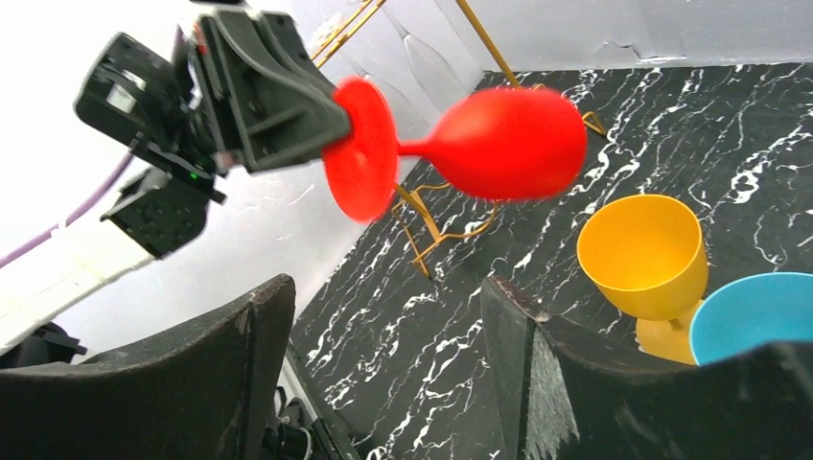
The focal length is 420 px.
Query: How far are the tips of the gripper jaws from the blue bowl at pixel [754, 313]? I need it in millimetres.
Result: 257 millimetres.
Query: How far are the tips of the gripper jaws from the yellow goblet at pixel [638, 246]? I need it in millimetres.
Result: 288 millimetres.
